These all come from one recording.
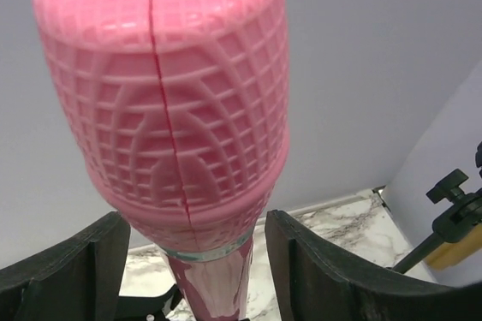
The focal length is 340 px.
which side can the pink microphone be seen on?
left
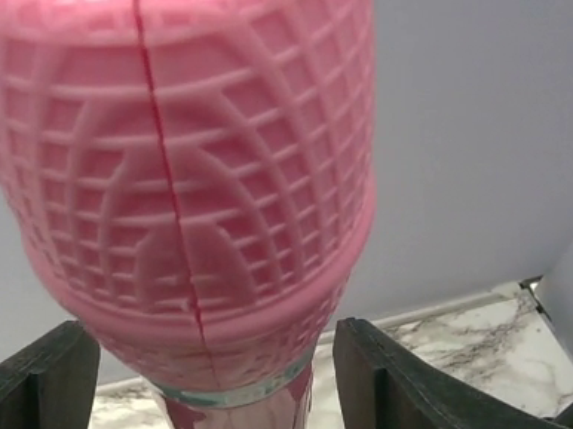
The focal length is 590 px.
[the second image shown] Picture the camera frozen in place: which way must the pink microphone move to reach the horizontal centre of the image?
right
